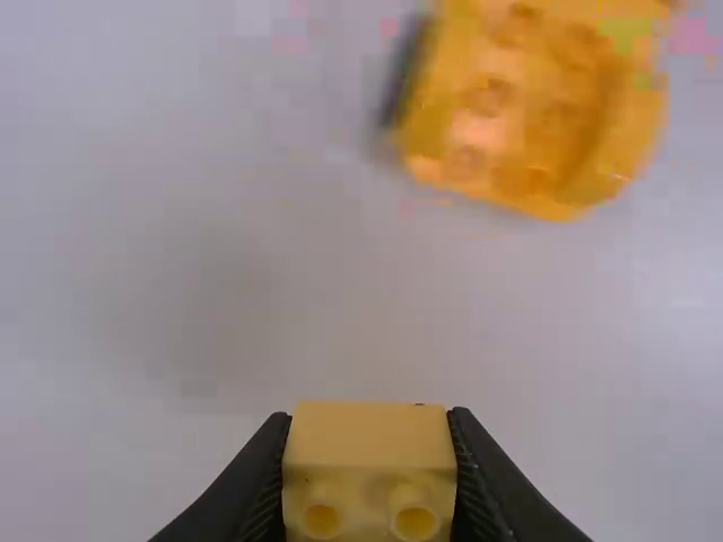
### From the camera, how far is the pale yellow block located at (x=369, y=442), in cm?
8.3 centimeters

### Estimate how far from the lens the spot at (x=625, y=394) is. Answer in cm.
16.0 centimeters

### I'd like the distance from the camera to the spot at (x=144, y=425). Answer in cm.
15.6 centimeters

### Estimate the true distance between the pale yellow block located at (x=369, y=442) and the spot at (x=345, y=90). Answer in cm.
9.5 centimeters

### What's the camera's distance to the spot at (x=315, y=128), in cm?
12.9 centimeters

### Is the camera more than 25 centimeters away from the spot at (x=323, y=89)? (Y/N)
N

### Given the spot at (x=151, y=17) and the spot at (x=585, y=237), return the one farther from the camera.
The spot at (x=585, y=237)

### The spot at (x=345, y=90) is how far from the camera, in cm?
12.6 centimeters

